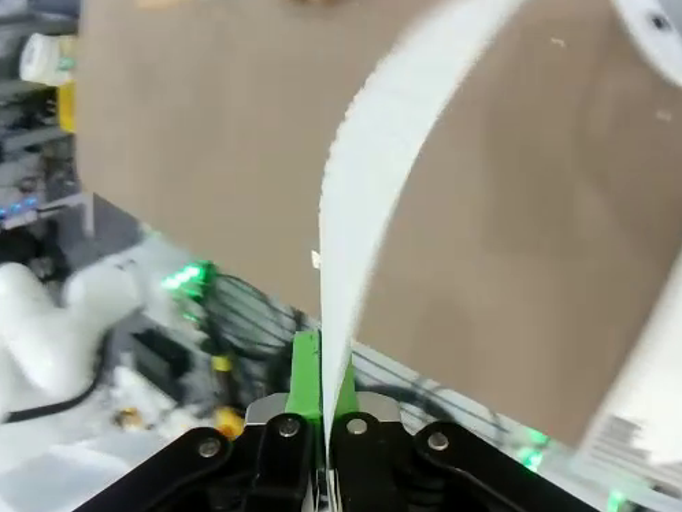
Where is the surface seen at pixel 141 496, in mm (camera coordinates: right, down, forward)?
(-39, 46, 83)

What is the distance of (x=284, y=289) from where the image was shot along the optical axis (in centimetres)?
63.4

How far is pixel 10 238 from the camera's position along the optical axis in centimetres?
249.7

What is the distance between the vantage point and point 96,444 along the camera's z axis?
953mm

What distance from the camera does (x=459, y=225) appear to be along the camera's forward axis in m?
0.47

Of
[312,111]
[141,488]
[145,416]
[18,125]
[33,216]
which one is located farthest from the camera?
[33,216]

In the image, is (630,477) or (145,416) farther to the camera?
(145,416)

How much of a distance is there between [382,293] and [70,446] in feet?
2.88

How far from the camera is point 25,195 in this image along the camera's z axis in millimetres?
2690

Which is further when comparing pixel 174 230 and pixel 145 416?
pixel 145 416

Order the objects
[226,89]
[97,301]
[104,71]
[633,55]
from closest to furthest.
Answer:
1. [633,55]
2. [226,89]
3. [104,71]
4. [97,301]

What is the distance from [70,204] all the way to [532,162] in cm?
269.4

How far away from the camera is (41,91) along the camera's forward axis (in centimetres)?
210.4

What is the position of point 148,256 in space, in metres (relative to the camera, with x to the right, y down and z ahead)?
(-0.349, 0.002, 0.859)

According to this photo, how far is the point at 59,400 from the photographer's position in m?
0.69

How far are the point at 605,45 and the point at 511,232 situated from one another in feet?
0.63

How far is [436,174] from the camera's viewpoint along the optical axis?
46.7 centimetres

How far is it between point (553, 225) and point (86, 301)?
711 millimetres

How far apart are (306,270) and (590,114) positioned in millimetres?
368

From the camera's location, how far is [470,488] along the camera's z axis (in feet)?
0.29

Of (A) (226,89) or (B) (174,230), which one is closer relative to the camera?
(A) (226,89)

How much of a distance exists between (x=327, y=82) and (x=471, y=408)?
50.8cm

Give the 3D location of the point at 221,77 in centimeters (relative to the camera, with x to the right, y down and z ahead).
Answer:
(-14.9, -21.9, 57.5)
